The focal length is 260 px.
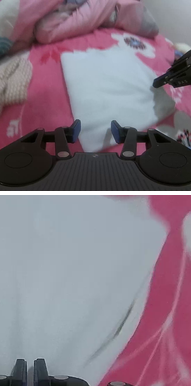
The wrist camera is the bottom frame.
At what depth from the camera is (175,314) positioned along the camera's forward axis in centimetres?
24.3

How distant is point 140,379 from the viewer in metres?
0.20

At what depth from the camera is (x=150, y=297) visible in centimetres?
24.5

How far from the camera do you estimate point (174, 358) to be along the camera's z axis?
0.722 feet

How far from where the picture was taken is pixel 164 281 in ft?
0.85

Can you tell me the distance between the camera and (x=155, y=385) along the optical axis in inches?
8.00

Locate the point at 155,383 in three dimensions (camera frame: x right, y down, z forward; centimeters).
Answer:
(5.3, 7.6, 20.4)

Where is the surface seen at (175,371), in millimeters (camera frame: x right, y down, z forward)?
(73, 69, 214)

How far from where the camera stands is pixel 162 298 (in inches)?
9.78

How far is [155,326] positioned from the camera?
0.757 ft

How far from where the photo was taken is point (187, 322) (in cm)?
24.3
